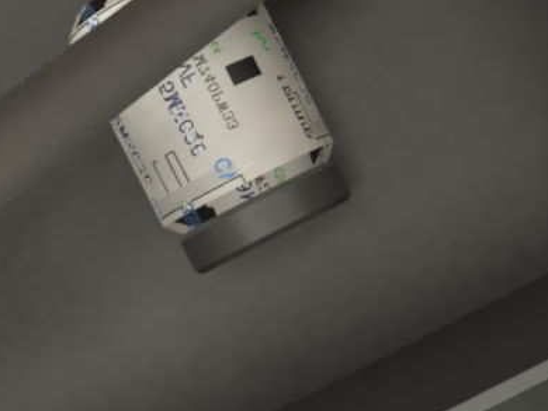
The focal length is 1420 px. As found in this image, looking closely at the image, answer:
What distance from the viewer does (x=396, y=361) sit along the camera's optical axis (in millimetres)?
487

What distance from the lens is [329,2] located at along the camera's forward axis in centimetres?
51.6

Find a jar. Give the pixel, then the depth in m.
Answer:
[225,136], 0.455 m

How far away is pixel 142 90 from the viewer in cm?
42.1

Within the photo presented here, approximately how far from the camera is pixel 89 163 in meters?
0.53

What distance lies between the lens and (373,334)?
0.52 meters

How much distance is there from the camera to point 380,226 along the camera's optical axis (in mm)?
516

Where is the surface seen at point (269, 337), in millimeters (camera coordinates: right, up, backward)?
(-2, -48, -521)

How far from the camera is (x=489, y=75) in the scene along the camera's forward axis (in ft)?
1.68

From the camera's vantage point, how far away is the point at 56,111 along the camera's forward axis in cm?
40.4
